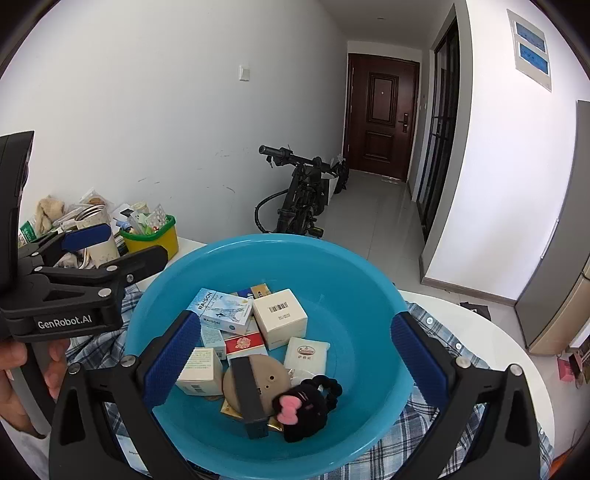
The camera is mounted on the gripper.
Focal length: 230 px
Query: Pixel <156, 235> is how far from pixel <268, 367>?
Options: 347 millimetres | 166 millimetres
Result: 347 millimetres
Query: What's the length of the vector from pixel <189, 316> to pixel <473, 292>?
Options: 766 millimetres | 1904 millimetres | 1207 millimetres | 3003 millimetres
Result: 1904 millimetres
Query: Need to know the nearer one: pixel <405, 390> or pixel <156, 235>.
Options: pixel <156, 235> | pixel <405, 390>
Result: pixel <405, 390>
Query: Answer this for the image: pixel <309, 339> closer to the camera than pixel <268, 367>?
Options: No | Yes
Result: No
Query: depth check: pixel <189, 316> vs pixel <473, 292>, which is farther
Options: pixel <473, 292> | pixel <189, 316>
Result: pixel <473, 292>
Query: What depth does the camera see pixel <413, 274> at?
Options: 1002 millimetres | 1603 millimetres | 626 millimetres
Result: 1603 millimetres
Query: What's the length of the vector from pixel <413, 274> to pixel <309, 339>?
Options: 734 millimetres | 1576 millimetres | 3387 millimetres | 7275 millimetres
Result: 1576 millimetres
